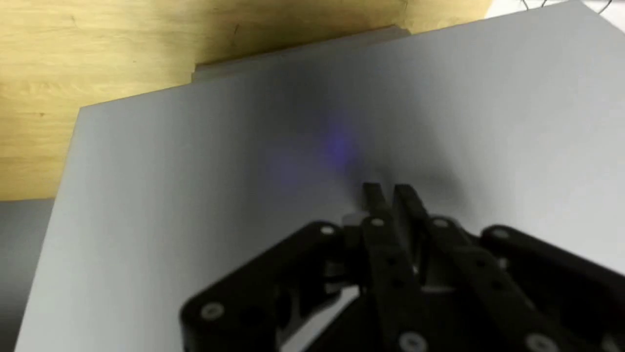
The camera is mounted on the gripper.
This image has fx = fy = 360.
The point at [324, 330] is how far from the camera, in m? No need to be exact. 0.09 metres
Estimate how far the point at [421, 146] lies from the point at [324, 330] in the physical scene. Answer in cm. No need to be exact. 12 centimetres
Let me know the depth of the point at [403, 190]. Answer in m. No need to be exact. 0.16 metres
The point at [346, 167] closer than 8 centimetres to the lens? No
